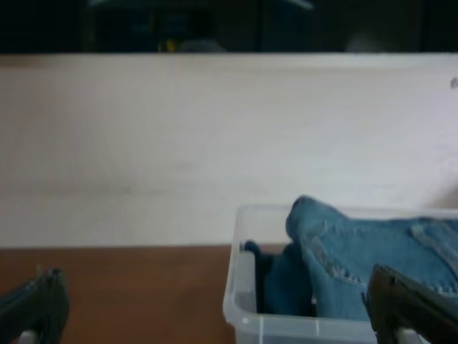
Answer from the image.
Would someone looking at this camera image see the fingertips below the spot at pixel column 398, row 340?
No.

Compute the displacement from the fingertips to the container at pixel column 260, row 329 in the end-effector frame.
3.2 centimeters to the right, 14.1 centimeters down and 9.0 centimeters forward, relative to the hand.

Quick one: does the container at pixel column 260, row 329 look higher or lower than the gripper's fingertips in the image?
The container at pixel column 260, row 329 is lower in the image.

